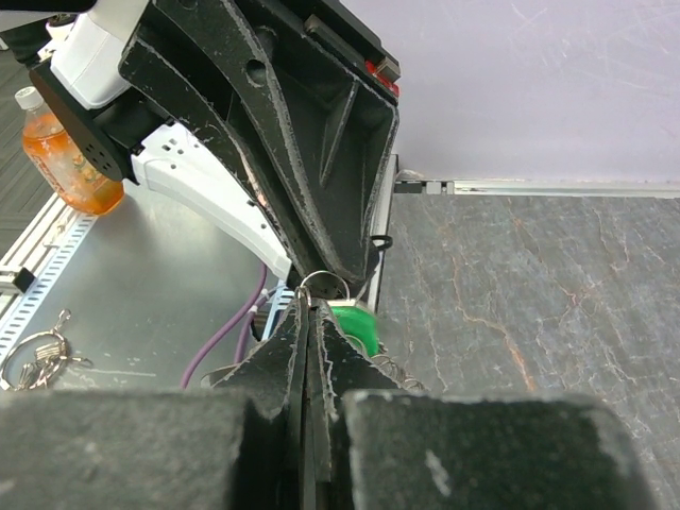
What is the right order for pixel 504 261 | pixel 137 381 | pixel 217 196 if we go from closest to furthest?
pixel 217 196 → pixel 137 381 → pixel 504 261

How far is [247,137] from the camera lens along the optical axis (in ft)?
0.55

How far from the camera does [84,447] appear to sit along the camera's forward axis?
31mm

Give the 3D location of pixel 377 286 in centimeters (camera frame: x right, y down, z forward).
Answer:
(4.6, 3.9, 57.0)

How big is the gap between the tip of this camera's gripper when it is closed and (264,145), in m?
0.06

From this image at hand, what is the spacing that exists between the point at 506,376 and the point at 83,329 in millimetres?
515

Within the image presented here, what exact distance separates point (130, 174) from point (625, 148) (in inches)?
25.37

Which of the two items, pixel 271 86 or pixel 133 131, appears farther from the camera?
pixel 133 131

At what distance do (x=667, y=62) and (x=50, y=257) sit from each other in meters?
0.87

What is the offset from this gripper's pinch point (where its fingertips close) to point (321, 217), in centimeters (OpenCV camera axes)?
(0.3, -3.0, 1.0)

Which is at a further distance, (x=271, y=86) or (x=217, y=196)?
(x=217, y=196)

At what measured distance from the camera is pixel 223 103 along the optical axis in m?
0.17

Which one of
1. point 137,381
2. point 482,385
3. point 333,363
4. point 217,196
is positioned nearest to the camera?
point 333,363

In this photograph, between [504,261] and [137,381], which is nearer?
[137,381]

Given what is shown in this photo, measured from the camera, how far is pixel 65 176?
0.65 meters

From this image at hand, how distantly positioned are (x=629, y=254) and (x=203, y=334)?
520 mm

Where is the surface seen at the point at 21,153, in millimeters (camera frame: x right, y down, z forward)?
(-1698, -542, 2342)

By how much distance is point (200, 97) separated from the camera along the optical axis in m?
0.17

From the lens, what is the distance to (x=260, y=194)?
0.17m

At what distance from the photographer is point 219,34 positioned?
0.15m

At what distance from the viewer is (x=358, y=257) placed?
16.5cm

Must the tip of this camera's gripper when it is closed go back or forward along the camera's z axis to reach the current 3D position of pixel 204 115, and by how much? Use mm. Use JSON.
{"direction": "forward", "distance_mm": 24}

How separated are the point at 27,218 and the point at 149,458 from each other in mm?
2412

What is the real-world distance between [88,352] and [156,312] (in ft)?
0.31

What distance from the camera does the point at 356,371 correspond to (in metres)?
0.09

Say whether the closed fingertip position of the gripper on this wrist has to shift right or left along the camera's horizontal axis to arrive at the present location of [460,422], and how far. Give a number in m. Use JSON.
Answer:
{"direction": "right", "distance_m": 0.019}

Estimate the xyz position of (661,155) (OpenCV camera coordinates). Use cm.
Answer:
(44.4, -13.8, 65.7)
